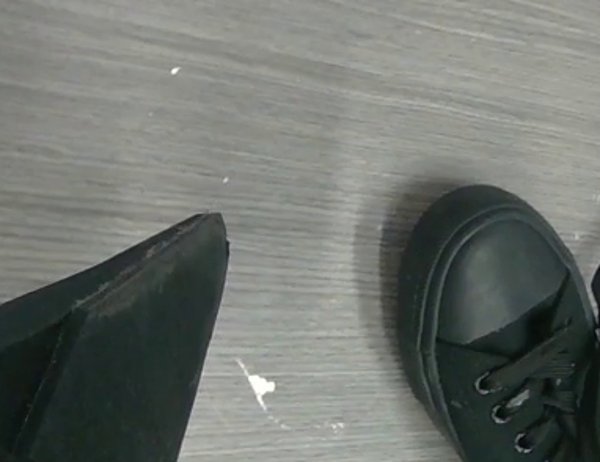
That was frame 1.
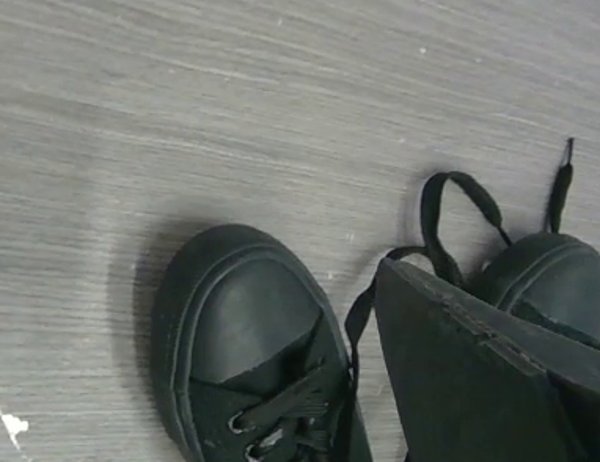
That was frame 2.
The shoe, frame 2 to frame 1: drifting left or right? right
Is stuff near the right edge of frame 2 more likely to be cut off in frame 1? yes
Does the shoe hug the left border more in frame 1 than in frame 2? no
